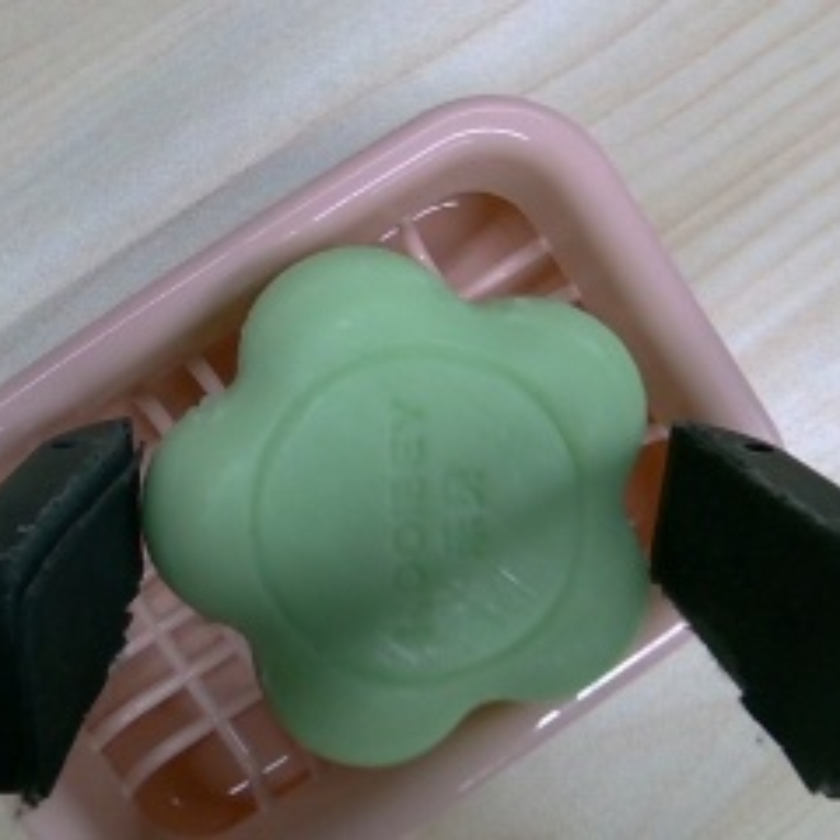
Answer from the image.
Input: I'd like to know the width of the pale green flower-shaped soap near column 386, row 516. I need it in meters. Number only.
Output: 0.057
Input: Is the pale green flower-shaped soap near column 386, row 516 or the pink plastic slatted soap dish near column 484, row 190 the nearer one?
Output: pale green flower-shaped soap
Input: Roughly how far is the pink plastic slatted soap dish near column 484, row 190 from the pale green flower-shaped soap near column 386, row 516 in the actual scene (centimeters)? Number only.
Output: 5.6
